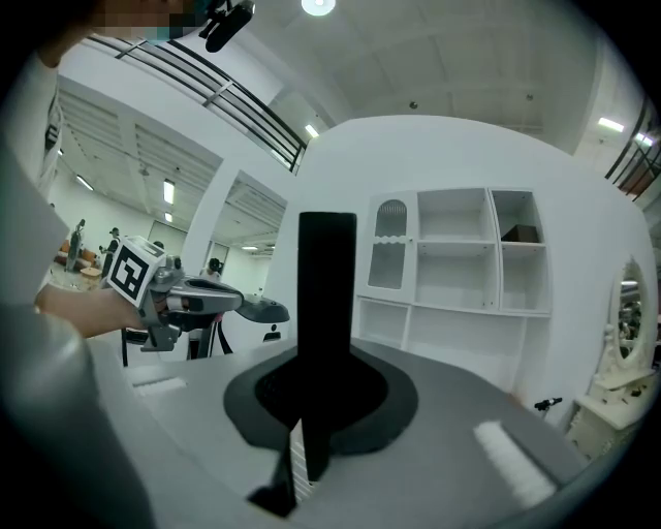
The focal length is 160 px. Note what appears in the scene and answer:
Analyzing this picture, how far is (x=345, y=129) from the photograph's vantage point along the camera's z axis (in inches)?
80.99

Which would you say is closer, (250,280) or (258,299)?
(258,299)

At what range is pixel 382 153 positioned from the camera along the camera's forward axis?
1.483m

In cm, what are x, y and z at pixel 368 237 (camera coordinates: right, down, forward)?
(25.2, -15.7, 100.5)

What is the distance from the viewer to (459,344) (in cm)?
73.6

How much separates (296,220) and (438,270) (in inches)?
65.67

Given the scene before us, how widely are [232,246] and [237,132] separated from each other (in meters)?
5.785

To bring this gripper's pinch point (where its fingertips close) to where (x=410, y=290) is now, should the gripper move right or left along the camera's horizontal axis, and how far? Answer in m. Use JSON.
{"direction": "right", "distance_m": 0.433}

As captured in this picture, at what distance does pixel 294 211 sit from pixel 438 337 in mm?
2077

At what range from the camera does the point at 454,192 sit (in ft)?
2.583

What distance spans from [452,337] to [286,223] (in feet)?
7.108

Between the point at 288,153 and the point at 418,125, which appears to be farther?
the point at 288,153

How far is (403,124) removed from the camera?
1.449m

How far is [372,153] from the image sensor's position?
61.72 inches

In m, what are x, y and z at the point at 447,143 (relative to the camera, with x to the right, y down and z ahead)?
(1.133, -1.135, 1.078)

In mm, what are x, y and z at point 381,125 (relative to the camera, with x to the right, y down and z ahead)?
(687, -1802, 1641)

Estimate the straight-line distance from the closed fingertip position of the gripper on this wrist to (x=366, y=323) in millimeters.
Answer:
1029

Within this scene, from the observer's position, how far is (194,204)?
2.689 meters

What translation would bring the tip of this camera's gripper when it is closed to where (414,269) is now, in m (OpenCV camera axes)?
(0.465, -0.009, 0.679)

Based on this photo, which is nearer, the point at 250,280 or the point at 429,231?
the point at 429,231

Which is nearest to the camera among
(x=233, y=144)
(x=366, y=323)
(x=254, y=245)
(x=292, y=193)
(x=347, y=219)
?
(x=347, y=219)

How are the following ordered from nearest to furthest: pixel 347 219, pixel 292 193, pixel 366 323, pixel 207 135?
pixel 347 219
pixel 366 323
pixel 207 135
pixel 292 193

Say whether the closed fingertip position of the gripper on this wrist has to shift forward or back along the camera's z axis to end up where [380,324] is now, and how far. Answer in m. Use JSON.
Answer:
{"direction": "forward", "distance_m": 0.928}

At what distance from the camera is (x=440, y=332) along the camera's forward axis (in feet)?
2.708

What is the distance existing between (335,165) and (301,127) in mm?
2129

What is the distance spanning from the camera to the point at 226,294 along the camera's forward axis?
194mm

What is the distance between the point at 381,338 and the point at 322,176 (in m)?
1.982
